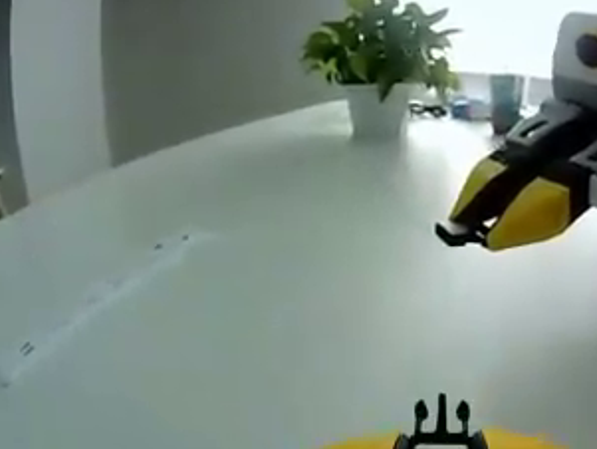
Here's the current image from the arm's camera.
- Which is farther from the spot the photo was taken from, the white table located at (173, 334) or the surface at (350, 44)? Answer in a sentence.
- That's the surface at (350, 44).
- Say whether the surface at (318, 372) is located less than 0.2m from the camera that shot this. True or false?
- False.
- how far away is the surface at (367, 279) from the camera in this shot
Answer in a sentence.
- It's 0.352m away.
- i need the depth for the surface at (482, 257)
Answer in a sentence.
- The surface at (482, 257) sits about 0.358m away.
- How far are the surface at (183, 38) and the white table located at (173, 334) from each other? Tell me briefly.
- About 2.912m.
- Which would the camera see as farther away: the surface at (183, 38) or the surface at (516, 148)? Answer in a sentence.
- The surface at (183, 38) is further away.
